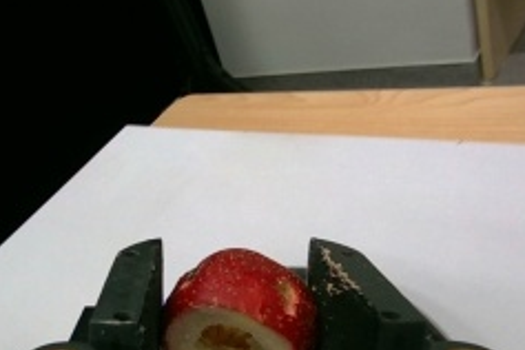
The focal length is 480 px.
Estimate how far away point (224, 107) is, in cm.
53.9
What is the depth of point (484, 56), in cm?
132.6
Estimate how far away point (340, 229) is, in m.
0.323
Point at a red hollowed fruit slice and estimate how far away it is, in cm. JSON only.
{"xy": [240, 309], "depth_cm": 8.4}
